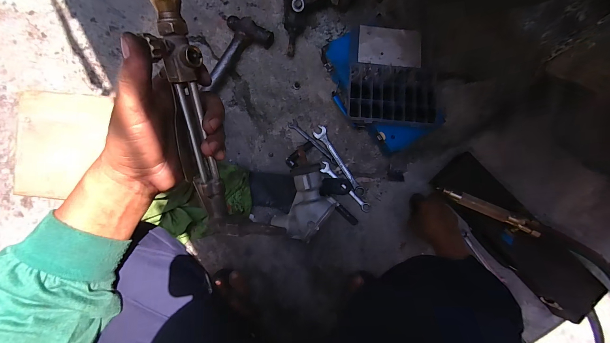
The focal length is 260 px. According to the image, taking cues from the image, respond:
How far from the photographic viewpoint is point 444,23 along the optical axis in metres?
0.75

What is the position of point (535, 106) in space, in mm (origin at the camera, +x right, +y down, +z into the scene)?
(548, -155, 614)

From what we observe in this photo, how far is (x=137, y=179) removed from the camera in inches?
9.34

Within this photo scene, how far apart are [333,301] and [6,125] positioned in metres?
0.97

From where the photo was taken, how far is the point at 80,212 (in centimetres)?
22.2

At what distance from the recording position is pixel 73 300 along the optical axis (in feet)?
0.71

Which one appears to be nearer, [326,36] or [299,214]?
[299,214]

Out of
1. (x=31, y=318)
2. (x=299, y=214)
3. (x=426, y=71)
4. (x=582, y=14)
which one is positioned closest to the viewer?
(x=31, y=318)

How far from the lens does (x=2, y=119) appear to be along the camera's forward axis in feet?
2.27

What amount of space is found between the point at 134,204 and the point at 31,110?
0.70 metres

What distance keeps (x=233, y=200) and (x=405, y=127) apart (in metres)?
0.44

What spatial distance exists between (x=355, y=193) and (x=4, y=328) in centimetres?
58.0

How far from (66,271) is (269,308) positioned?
472 mm

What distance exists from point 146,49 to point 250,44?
0.53 m

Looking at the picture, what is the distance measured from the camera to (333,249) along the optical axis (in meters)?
0.63

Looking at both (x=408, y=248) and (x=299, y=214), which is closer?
(x=299, y=214)

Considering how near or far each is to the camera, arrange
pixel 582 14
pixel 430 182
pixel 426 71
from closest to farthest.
1. pixel 582 14
2. pixel 426 71
3. pixel 430 182

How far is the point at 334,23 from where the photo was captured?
70.1 cm

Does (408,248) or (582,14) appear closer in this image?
(582,14)

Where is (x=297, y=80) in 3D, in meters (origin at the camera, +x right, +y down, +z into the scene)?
(-0.020, -0.237, 0.667)

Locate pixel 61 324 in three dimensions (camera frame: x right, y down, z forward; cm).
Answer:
(-20.3, 12.8, 21.5)

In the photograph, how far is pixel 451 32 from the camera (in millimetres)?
736

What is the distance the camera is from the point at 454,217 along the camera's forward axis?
21.10 inches
